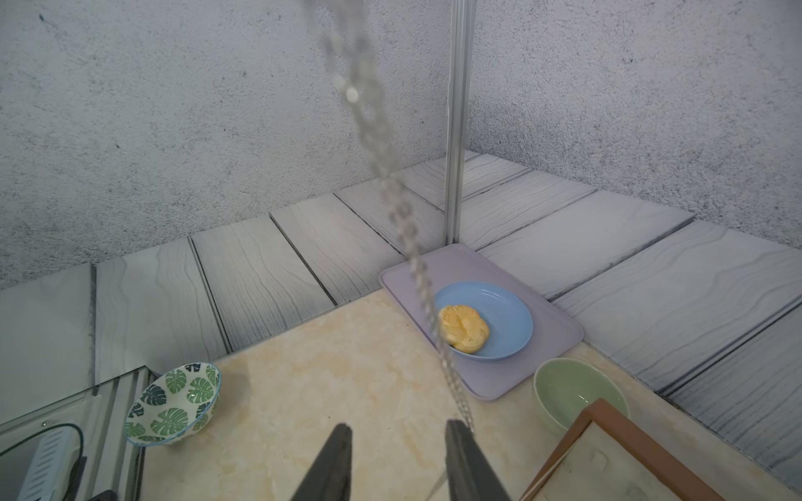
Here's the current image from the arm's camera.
Fingertips to the green bowl at pixel [569, 390]: how far (meters)?
Approx. 0.430 m.

